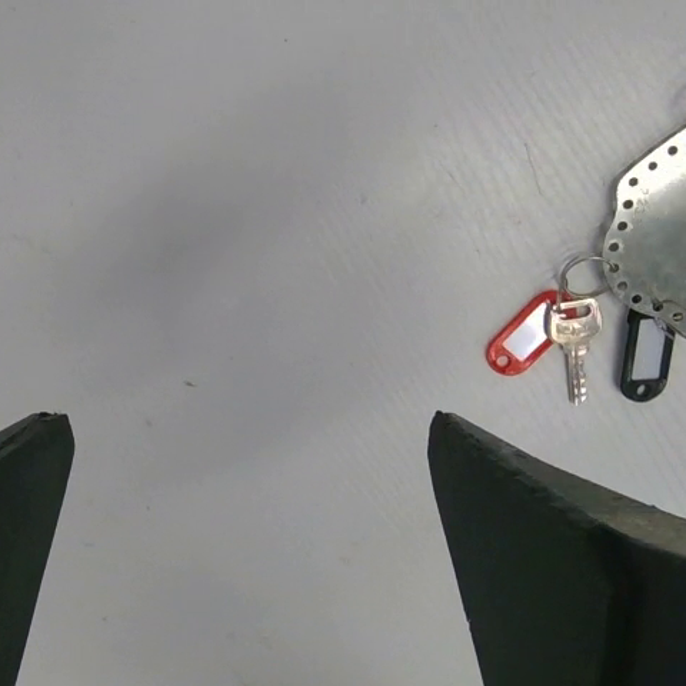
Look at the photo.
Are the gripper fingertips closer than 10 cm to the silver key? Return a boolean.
False

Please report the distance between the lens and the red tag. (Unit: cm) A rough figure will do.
30 cm

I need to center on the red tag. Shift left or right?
Right

